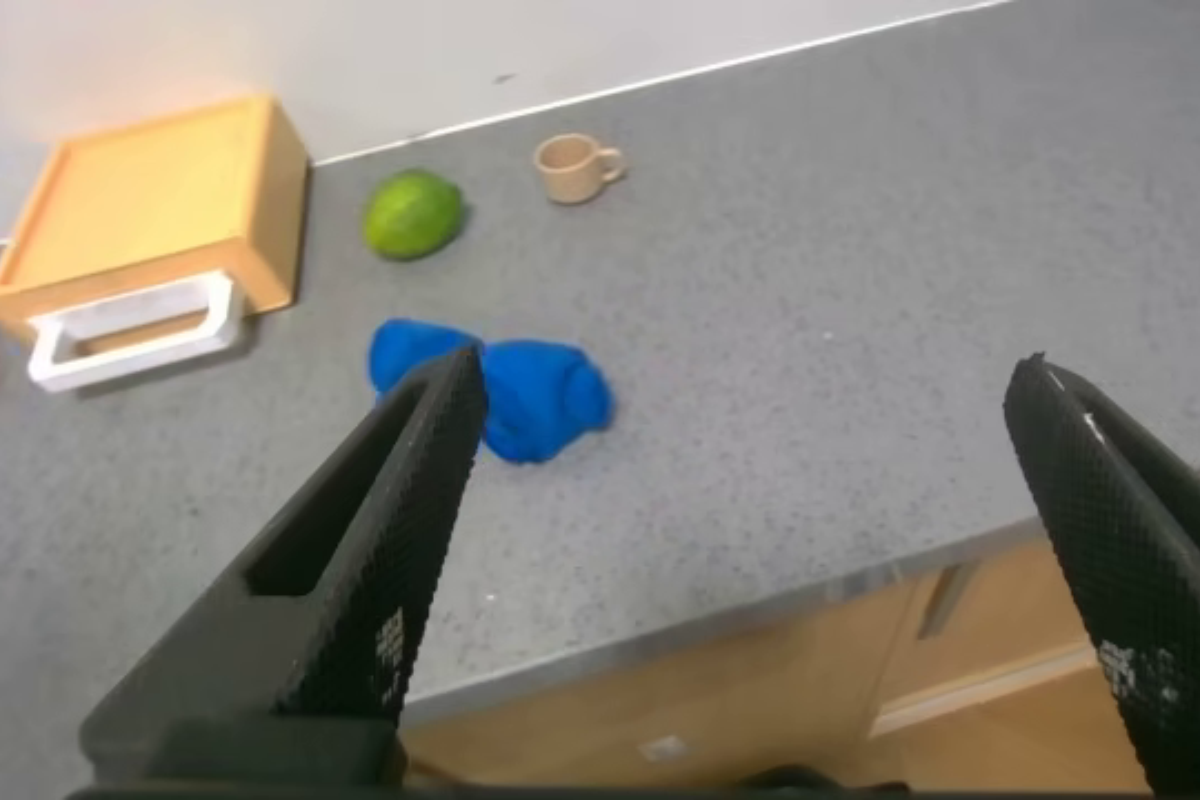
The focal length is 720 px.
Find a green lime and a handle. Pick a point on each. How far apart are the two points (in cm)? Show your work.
Green lime: pixel (416, 201), depth ≈ 58.3 cm
Handle: pixel (203, 292), depth ≈ 55.9 cm
Gap across the image ≈ 17.7 cm
Depth gap = 58.3 − 55.9 = 2.4 cm
Distance = √(gap across the image² + depth gap²) = √(17.7² + 2.4²) = 17.9 cm
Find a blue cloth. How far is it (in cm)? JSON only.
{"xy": [550, 396], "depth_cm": 46.0}
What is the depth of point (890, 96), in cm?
68.5
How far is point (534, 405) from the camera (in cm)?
45.7
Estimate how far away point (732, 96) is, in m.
0.712
